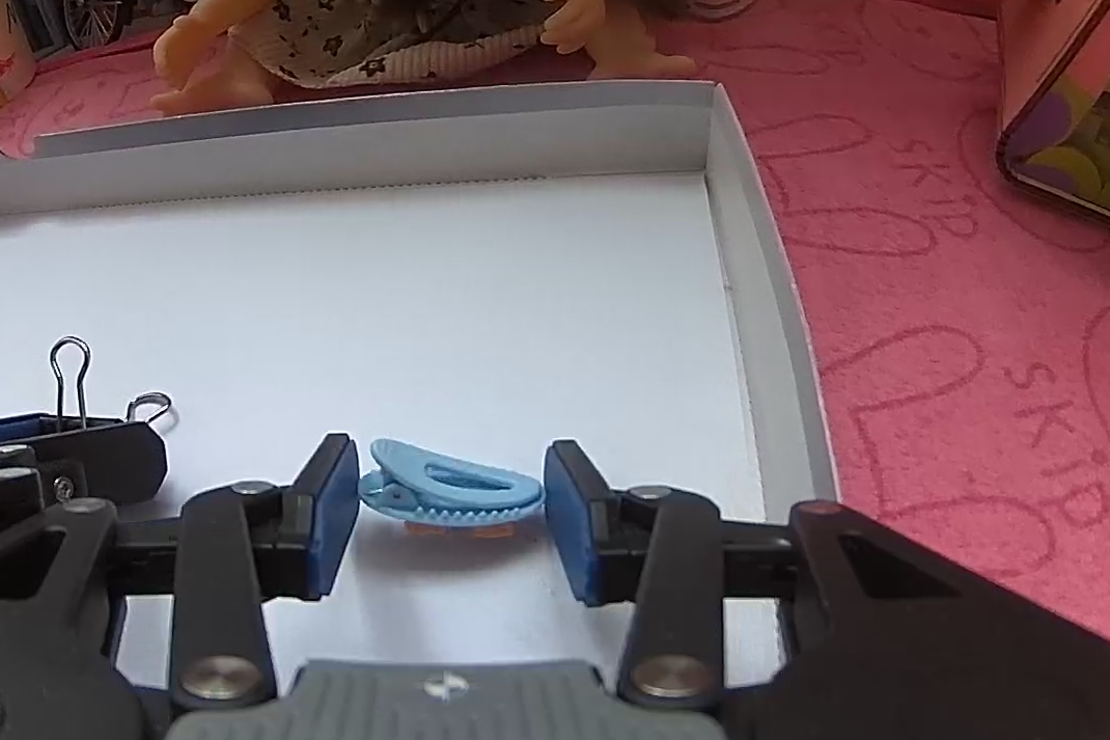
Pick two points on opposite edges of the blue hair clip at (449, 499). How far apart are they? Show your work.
Actual span ≈ 1.5 cm
Opposite edges: (442, 526), (460, 460)
Span in the image = √((460 − 442)² + (526 − 460)²) = 68 px
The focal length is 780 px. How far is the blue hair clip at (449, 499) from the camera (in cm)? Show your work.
Depth = focal length × actual span / span in the image = 780 × 1.5 / 68 = 17.2 cm
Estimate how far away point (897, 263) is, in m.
0.205
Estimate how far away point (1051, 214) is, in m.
0.205
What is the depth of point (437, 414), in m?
0.194
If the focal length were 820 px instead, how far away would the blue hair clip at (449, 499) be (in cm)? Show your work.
Depth = focal length × actual span / span in the image = 820 × 1.5 / 68 = 18.1 cm
